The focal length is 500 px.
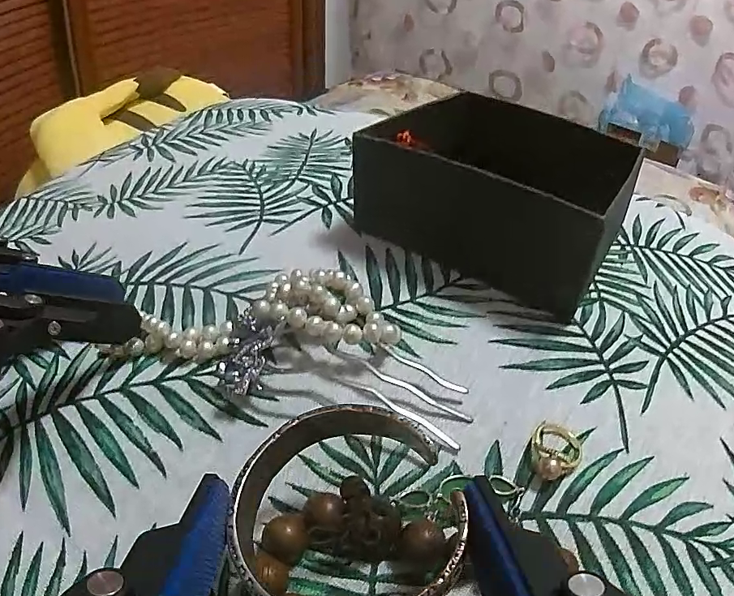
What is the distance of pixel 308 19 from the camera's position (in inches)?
51.78

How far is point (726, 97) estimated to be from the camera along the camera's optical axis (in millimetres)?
1496

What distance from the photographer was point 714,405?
18.1 centimetres

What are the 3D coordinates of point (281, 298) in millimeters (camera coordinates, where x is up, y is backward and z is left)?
(0, -202, 35)

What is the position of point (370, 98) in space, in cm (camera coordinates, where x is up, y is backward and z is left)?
(55.3, -130.5, -1.3)

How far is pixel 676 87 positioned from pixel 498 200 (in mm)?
2020

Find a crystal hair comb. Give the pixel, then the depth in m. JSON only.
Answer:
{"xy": [259, 344], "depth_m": 0.190}

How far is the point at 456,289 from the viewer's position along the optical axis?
0.24m

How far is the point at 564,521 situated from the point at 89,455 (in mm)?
169

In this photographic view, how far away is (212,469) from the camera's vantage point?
15.5cm

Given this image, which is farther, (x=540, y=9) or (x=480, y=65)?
(x=480, y=65)

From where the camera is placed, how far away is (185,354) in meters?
0.19

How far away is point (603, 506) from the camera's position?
5.77 inches

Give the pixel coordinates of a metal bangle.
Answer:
(259,579)

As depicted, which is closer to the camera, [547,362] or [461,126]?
[547,362]

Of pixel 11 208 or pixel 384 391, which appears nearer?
pixel 384 391

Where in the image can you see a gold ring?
(555,445)

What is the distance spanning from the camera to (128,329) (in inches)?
7.29

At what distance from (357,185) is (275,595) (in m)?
0.20

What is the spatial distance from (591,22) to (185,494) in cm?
215.6
